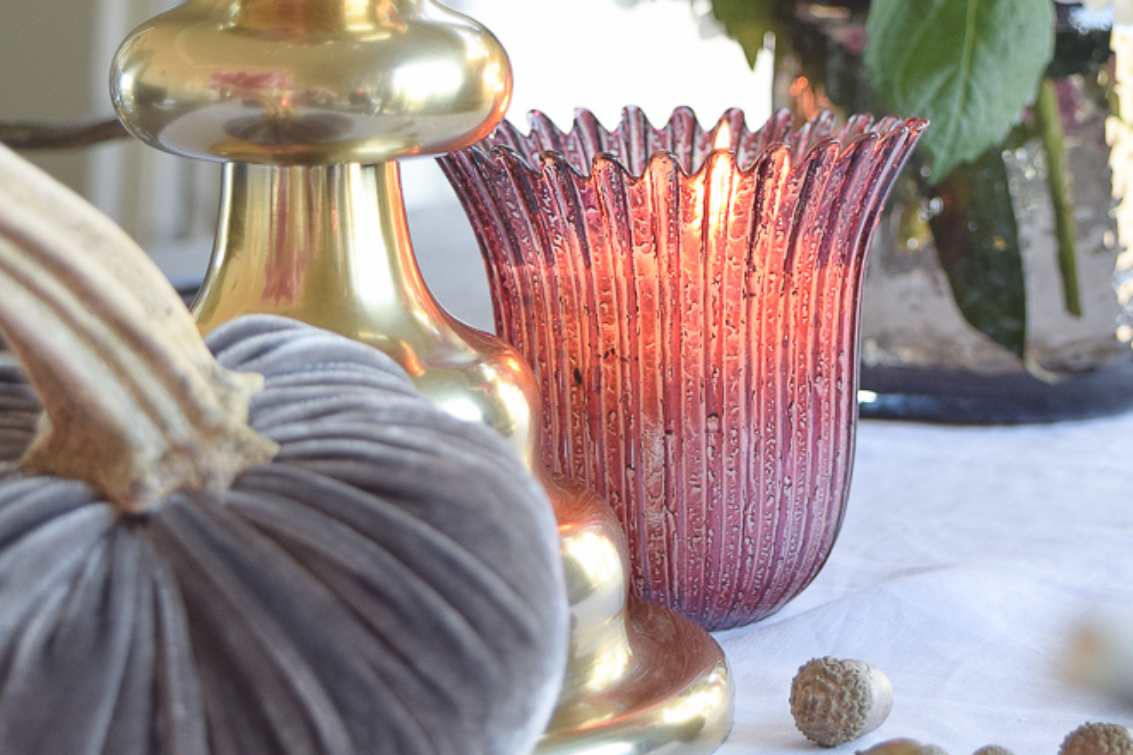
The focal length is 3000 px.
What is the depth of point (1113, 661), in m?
0.492
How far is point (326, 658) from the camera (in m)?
0.516
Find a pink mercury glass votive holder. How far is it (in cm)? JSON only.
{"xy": [692, 331], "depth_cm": 65.9}
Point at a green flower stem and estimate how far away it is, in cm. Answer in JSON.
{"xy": [1060, 190], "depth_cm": 83.7}
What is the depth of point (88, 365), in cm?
53.0
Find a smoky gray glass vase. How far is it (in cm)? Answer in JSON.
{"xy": [1019, 235], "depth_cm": 83.5}
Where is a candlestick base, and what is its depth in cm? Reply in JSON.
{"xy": [478, 379], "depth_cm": 60.1}
